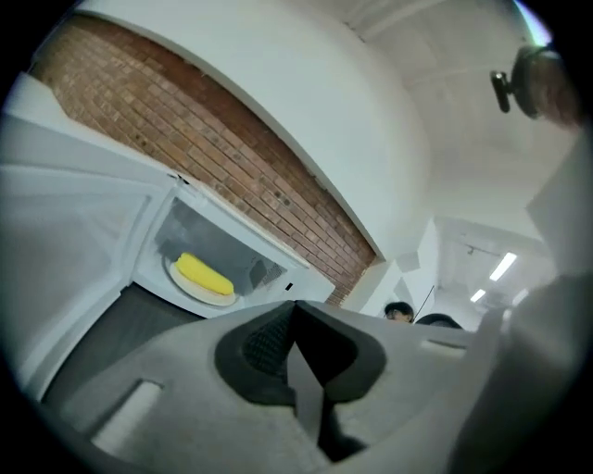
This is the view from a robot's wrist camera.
### Point to the pale plate. Return JSON.
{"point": [199, 295]}

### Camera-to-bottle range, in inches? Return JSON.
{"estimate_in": null}

### Pick the nearer of the spot at pixel (x=266, y=277) and the spot at pixel (x=213, y=311). Return JSON.
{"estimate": "spot at pixel (x=213, y=311)"}

